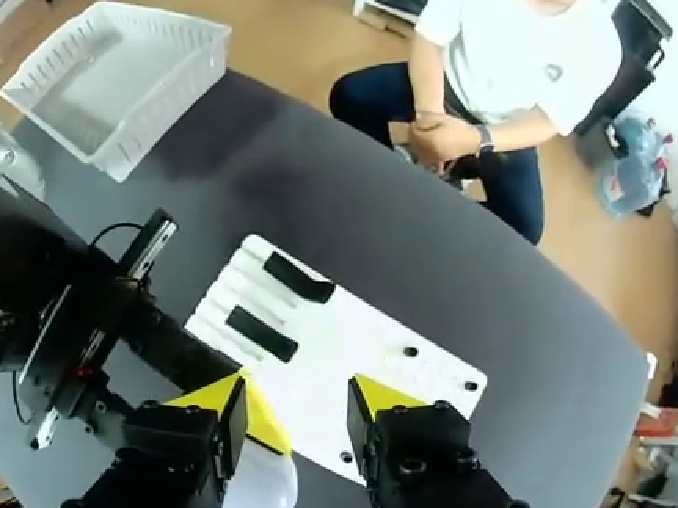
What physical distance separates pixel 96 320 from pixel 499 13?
2.724 ft

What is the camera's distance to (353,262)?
0.343 metres

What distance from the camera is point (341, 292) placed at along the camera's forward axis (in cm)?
32.4

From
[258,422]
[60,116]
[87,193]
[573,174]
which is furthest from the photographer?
[573,174]

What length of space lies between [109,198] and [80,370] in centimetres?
30.0

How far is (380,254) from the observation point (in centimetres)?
35.0

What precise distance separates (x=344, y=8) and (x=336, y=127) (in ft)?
5.831

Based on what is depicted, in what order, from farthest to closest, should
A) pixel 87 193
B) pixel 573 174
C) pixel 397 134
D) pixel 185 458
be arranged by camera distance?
pixel 573 174
pixel 397 134
pixel 87 193
pixel 185 458

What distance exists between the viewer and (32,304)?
3.20 inches

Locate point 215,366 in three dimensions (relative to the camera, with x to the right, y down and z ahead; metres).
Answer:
(-0.046, 0.043, 0.116)

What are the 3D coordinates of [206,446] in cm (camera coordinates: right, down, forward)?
(-3.0, 4.5, 6.4)

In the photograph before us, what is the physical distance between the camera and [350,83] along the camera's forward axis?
0.772 meters

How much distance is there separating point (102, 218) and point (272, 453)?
0.345 m

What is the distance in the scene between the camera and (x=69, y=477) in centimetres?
21.9

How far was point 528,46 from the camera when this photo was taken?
21.18 inches

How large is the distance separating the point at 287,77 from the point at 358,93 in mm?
774

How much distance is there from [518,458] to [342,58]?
1.675 meters

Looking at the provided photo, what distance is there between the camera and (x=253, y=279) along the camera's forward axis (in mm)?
315

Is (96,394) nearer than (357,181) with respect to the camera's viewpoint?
Yes

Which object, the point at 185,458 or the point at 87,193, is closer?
the point at 185,458

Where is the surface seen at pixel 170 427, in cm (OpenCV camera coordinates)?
(-4.1, 4.4, 6.7)

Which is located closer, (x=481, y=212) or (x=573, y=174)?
(x=481, y=212)

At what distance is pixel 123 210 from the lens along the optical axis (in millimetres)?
323
